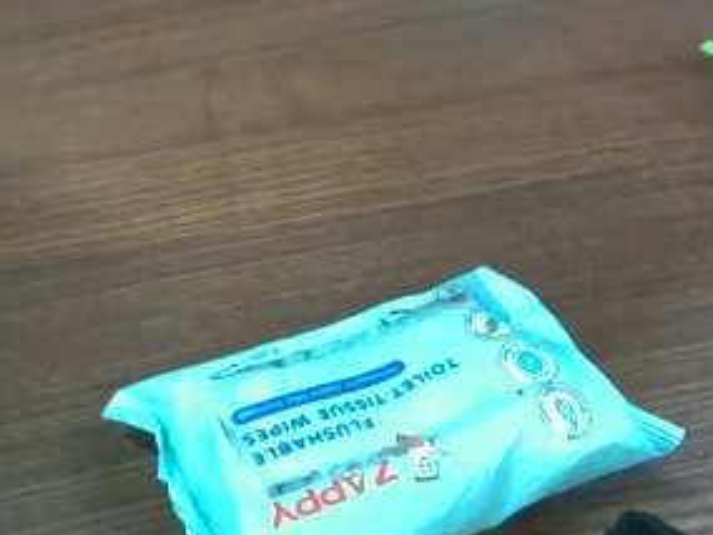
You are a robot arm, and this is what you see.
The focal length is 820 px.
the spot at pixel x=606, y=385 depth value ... 22.9 cm
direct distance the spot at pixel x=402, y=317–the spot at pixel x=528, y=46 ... 19.5 cm
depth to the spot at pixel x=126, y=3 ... 39.3 cm
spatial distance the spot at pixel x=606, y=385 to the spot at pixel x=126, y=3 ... 29.1 cm
